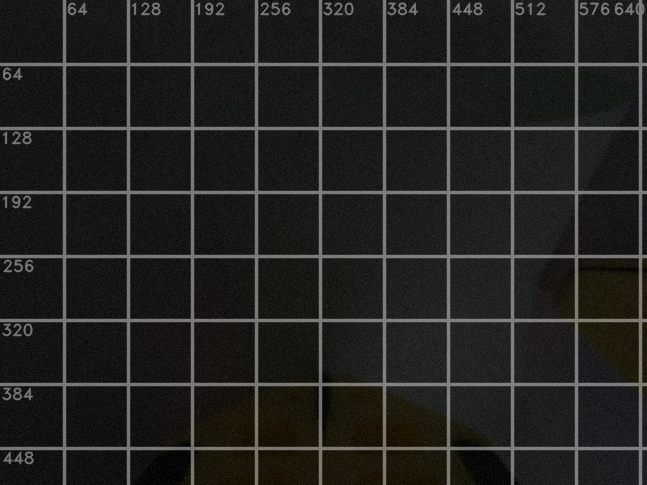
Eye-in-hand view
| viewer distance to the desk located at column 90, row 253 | 61 millimeters |
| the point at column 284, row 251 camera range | 77 millimeters |
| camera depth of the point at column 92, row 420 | 68 millimeters |
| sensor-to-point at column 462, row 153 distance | 94 millimeters |
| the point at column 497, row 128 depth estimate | 98 millimeters |
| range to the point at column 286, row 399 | 77 millimeters |
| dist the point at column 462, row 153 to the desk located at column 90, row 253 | 78 millimeters |
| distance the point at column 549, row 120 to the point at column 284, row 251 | 86 millimeters |
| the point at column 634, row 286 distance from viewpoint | 103 millimeters |
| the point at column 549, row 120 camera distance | 112 millimeters |
